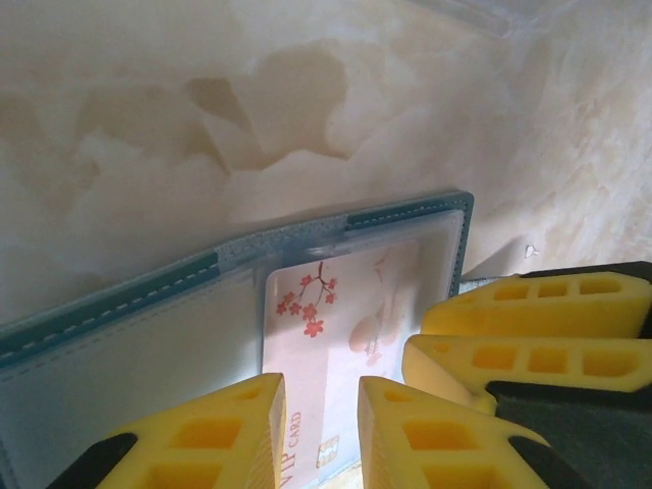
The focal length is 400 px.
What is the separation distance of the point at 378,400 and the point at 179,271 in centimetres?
5.1

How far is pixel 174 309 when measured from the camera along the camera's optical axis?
0.093 meters

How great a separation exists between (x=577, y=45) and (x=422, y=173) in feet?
0.296

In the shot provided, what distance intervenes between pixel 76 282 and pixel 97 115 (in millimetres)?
33

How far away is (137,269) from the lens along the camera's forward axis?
87mm

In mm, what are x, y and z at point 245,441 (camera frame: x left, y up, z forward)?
(12, -30, 62)

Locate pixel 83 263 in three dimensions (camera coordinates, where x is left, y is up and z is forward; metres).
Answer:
(0.047, -0.003, 0.080)

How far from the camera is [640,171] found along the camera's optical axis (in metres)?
0.251

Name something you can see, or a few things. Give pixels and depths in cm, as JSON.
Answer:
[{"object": "blossom-print credit card", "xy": [336, 307], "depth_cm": 12.1}]

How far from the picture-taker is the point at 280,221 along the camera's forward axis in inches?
4.11

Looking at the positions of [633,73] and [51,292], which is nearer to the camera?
[51,292]

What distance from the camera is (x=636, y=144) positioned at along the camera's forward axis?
9.04 inches

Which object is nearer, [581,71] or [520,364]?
[520,364]

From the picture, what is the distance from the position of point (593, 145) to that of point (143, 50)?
20.9 centimetres

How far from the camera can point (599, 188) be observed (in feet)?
0.732

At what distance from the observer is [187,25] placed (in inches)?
2.95

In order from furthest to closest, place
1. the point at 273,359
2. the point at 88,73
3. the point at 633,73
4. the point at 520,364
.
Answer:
the point at 633,73
the point at 273,359
the point at 520,364
the point at 88,73

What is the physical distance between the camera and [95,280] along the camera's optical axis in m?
0.083
